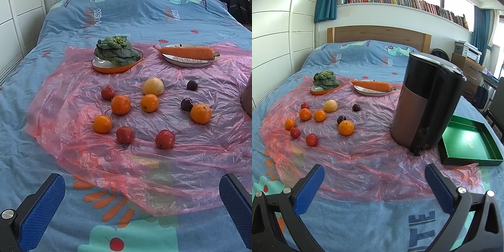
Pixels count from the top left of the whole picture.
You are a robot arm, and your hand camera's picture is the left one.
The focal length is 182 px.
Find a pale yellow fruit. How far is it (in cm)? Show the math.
Position in the image: (153, 86)
Edge pixels: (143, 85), (164, 87)
Apparent size = sqrt((164 - 143)**2 + (87 - 85)**2) = 21 px
Physical size ~ 5.3 cm
Distance from the camera = focal length * physical size / apparent size = 182 * 5.3 / 21 = 45.9 cm
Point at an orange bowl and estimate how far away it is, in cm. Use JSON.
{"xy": [112, 69], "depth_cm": 51.8}
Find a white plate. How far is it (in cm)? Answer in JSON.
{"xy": [184, 61], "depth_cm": 56.1}
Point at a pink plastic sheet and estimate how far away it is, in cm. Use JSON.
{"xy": [199, 168], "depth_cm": 28.7}
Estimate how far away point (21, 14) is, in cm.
103.9
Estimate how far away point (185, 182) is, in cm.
27.2
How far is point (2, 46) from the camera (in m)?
0.877
